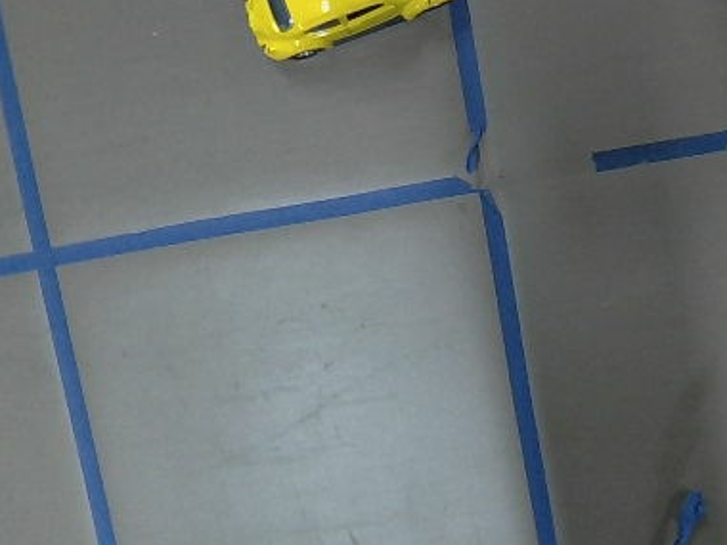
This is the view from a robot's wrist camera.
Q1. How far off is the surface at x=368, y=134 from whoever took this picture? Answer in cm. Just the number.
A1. 46.8

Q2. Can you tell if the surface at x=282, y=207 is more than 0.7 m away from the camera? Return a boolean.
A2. False

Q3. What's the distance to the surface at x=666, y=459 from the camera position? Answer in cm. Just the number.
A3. 46.6

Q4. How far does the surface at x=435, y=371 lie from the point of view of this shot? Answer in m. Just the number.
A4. 0.477

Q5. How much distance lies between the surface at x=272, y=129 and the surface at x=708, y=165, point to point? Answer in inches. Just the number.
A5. 9.0

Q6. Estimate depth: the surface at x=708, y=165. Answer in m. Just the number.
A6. 0.445

